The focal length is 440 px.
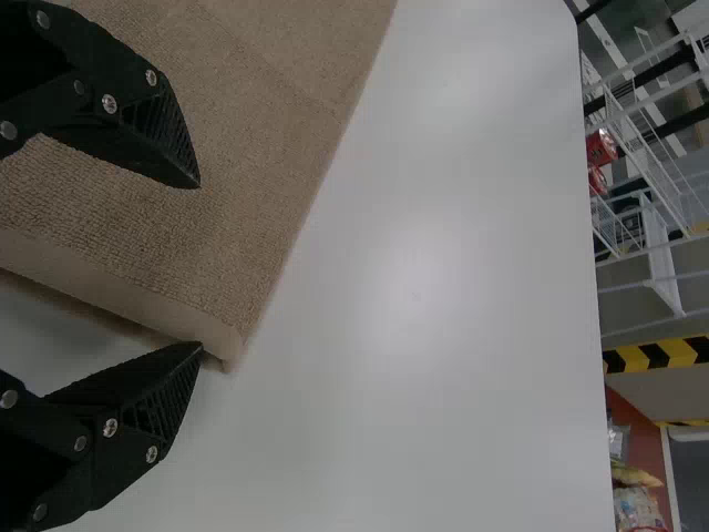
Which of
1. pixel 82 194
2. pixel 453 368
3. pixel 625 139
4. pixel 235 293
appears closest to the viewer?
pixel 82 194

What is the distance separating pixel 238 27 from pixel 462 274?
0.25 meters

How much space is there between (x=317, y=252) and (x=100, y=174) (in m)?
0.13

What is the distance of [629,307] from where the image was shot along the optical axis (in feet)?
7.12

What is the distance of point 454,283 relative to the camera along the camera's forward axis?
361 mm

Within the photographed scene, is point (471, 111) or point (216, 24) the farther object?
point (471, 111)

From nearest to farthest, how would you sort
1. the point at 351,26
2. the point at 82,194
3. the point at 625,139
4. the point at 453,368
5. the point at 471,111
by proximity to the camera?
the point at 82,194 < the point at 453,368 < the point at 351,26 < the point at 471,111 < the point at 625,139

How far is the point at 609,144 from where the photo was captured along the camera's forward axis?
5.259ft

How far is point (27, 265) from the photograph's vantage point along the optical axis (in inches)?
7.08

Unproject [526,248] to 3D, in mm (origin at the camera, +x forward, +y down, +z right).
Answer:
(465, -16, 178)

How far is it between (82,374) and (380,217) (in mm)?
214

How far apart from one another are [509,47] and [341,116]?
422 mm

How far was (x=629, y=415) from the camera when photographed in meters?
2.37

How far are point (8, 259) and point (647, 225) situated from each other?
2.36 meters

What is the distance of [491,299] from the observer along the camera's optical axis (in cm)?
38.9

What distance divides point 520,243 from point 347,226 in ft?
0.77

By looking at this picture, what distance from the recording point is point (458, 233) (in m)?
0.39

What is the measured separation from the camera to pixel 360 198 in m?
0.32

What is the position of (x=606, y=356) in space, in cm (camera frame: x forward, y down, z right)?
(218.1, 46.9, 124.3)

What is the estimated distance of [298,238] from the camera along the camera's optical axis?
0.28 meters

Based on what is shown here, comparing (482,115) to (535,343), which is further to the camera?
(482,115)

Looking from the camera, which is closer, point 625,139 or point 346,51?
point 346,51

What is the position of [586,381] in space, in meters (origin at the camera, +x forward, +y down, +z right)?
(0.457, 0.125, 0.239)
